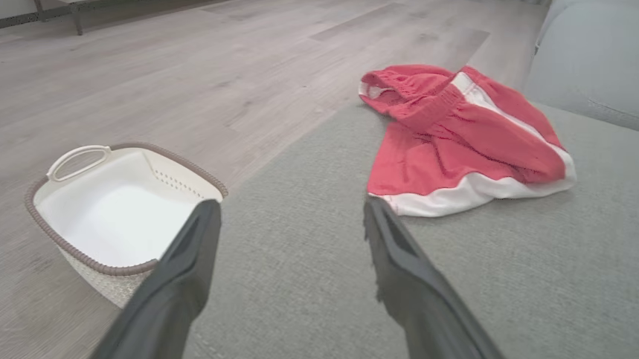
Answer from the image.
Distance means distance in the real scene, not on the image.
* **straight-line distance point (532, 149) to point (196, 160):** 79 cm
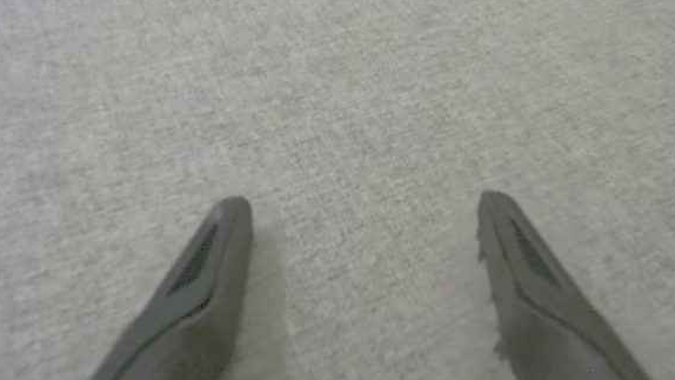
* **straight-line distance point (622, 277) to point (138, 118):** 10 cm
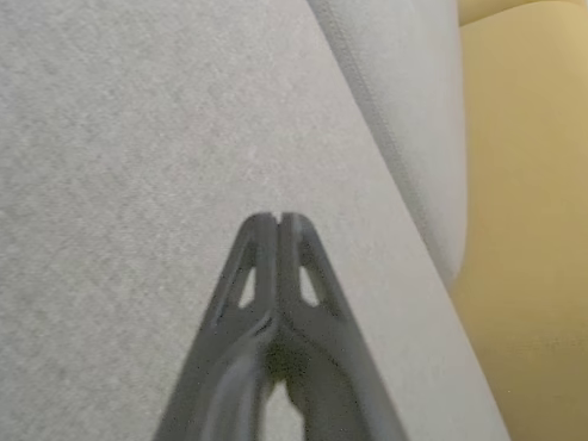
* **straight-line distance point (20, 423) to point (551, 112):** 115 cm
